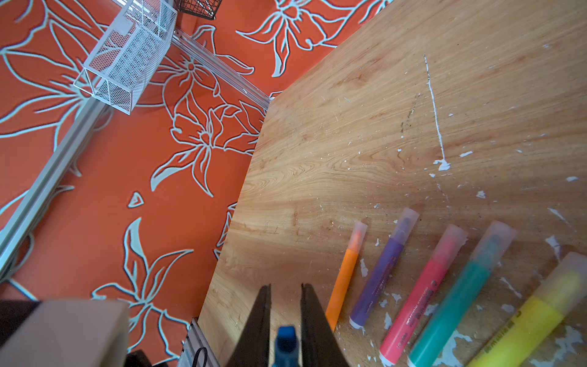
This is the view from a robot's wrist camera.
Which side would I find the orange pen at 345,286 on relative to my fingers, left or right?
right
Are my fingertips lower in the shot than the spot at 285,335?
No
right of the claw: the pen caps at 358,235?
Yes
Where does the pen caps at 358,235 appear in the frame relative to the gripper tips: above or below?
Above
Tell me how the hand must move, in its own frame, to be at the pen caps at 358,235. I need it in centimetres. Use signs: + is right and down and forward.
(9.4, 9.0, 13.9)
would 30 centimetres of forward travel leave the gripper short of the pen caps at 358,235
No
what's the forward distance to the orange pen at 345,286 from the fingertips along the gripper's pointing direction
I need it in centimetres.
10.6
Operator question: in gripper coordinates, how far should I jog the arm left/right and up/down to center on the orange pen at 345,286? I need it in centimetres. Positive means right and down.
(7.4, 13.7)
